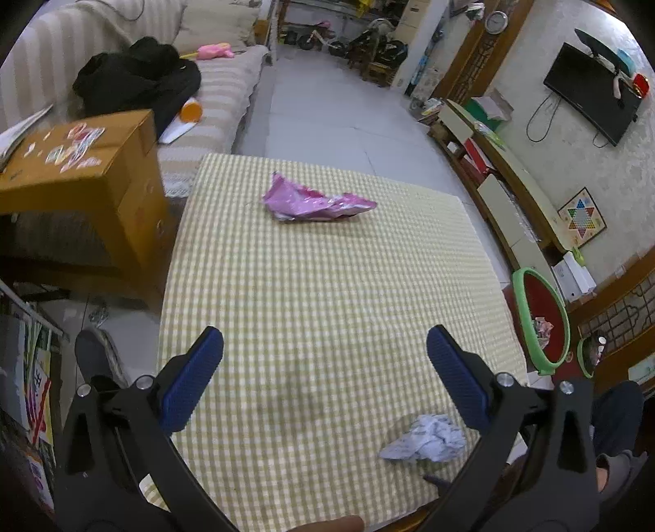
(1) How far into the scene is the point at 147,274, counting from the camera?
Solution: Looking through the camera, the point at 147,274 is about 0.245 meters away.
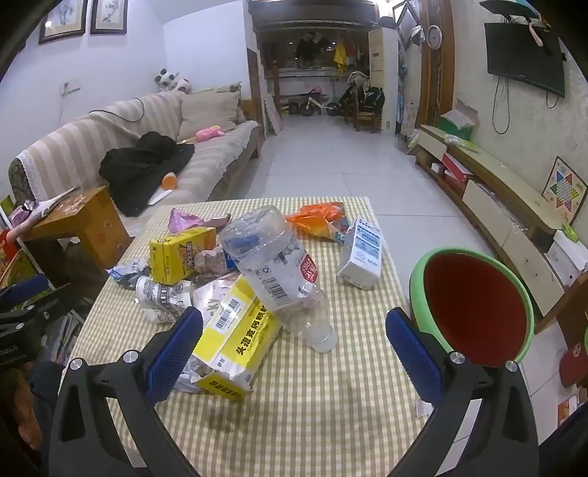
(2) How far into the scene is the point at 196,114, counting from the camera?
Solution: Looking through the camera, the point at 196,114 is about 1.400 meters away.
